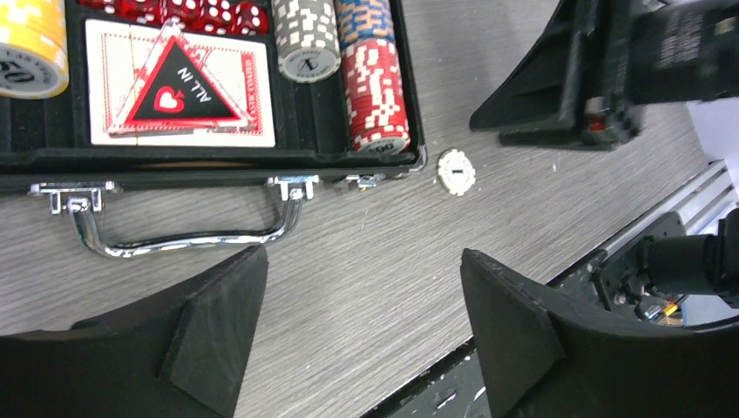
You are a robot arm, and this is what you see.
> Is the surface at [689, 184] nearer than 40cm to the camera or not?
nope
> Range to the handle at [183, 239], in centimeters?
20.8
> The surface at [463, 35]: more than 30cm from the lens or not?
yep
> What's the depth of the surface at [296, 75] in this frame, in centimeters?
24.7
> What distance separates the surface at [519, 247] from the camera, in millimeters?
345
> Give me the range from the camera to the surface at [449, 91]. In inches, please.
13.1
